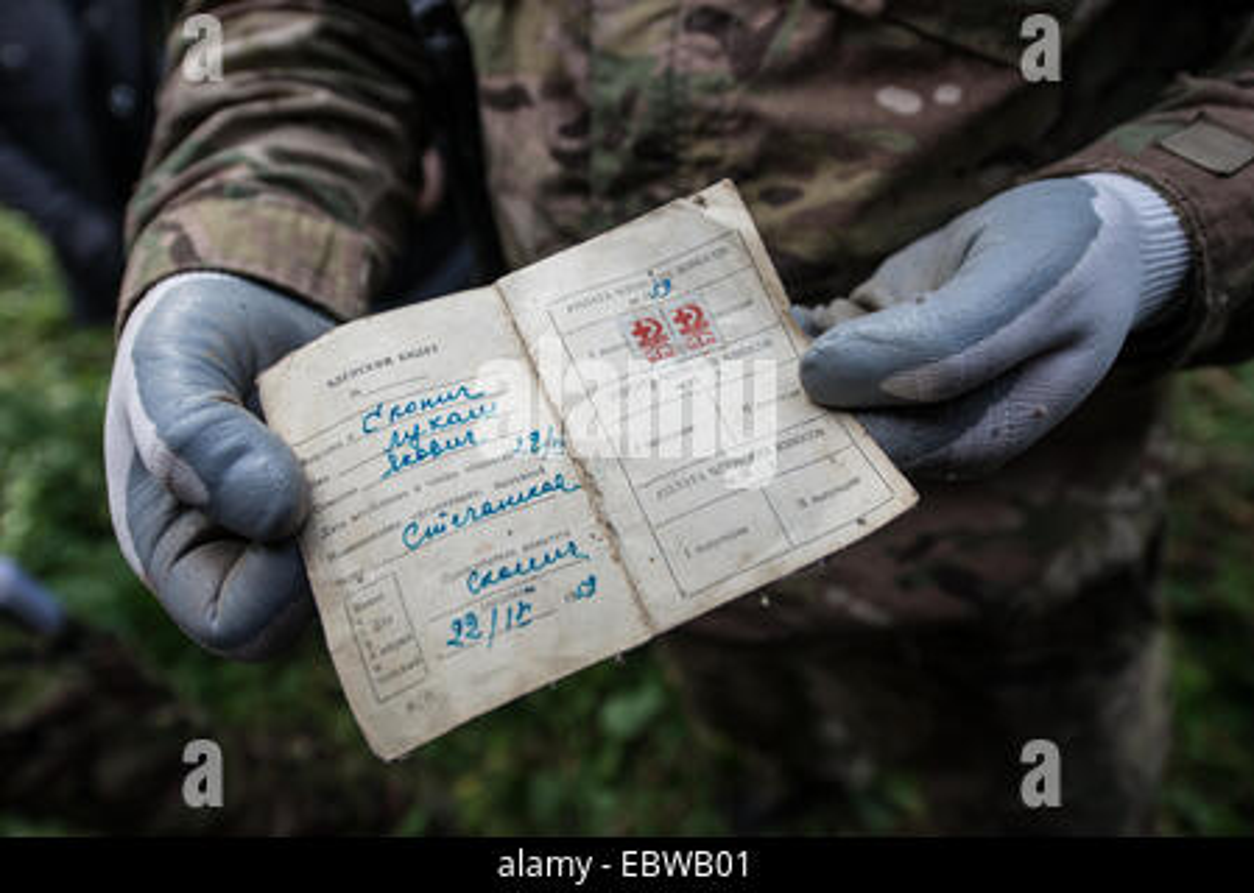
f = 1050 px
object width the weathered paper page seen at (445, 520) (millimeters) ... 76
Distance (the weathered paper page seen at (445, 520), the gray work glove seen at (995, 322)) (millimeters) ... 153
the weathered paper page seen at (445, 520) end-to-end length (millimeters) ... 108
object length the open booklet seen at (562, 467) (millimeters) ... 148
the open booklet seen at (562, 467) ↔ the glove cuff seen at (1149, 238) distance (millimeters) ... 174
